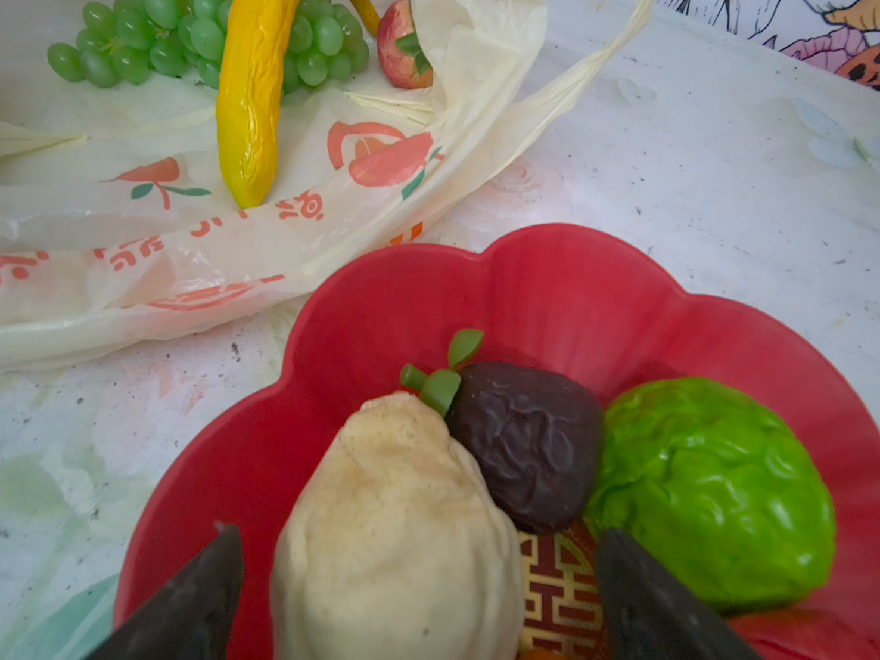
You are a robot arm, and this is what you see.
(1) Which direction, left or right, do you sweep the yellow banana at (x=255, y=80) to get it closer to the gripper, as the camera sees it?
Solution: right
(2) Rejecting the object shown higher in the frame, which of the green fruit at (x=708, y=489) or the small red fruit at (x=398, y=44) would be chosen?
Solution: the green fruit
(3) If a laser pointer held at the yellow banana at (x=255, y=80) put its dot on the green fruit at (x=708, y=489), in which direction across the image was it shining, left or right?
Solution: right
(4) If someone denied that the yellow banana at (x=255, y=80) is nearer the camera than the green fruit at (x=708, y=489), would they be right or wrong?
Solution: right
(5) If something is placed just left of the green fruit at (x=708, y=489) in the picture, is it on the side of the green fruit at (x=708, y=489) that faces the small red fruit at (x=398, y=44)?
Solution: yes
